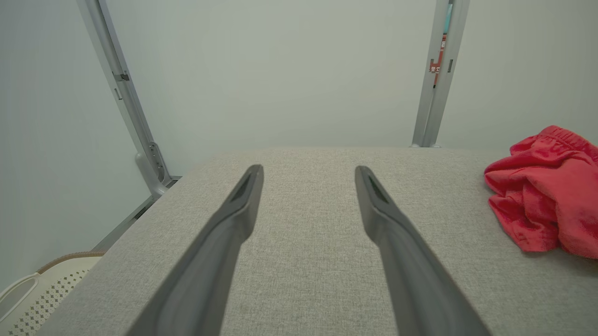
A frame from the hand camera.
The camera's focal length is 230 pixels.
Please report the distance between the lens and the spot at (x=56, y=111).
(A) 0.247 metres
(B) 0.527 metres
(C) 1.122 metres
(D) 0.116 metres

(B)

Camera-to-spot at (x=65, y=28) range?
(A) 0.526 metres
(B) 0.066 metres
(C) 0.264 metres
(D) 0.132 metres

(A)

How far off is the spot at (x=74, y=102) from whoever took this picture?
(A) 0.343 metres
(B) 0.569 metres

(B)

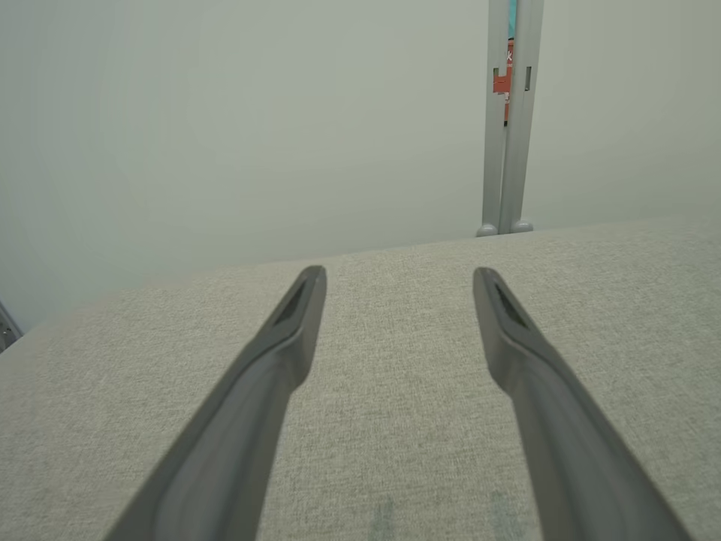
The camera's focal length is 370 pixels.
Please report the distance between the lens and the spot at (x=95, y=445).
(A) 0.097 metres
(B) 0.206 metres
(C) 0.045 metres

(B)

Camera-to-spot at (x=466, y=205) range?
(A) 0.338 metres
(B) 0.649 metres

(B)

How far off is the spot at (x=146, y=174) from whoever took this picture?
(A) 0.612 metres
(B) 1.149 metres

(A)

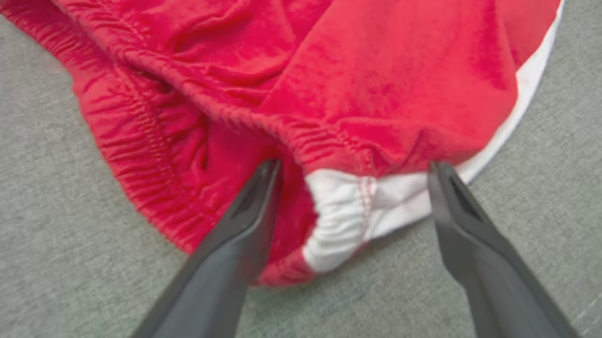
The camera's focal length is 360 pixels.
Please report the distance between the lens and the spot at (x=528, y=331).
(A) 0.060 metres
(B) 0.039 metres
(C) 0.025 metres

(A)

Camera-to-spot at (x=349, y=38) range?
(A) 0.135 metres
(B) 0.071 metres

(A)

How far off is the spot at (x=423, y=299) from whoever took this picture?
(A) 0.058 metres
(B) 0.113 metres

(B)

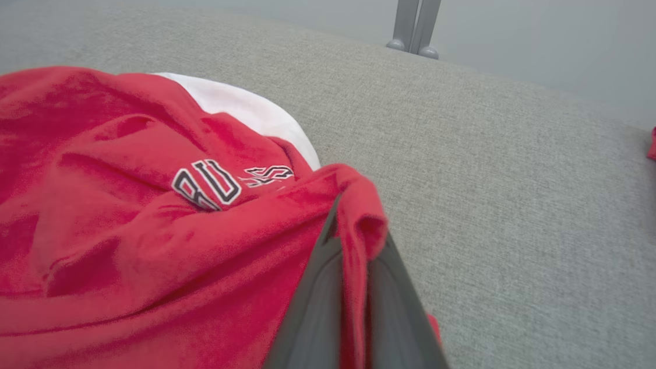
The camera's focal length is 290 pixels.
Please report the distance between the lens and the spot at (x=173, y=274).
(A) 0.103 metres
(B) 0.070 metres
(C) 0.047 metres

(A)

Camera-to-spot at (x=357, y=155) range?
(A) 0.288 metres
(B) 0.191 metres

(B)

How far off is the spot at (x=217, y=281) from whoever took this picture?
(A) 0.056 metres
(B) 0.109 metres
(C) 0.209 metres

(B)

